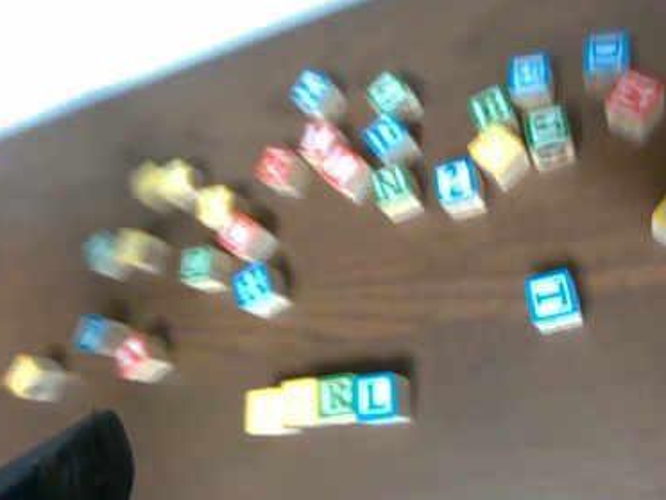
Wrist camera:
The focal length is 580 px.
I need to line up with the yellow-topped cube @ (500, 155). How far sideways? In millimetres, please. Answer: 68 mm right
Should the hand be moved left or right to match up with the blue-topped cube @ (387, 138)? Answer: left
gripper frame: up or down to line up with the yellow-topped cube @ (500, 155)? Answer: down
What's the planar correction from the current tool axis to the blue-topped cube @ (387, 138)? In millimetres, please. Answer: 16 mm left / 56 mm down
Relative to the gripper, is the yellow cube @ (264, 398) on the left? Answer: yes
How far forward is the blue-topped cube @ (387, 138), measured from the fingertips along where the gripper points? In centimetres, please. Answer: ~38.8 cm
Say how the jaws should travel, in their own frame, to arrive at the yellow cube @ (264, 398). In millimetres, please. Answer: 106 mm left / 221 mm down / 269 mm forward
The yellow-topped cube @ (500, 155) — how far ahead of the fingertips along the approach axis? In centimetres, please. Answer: ~33.9 cm
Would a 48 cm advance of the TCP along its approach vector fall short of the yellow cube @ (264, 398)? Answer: no
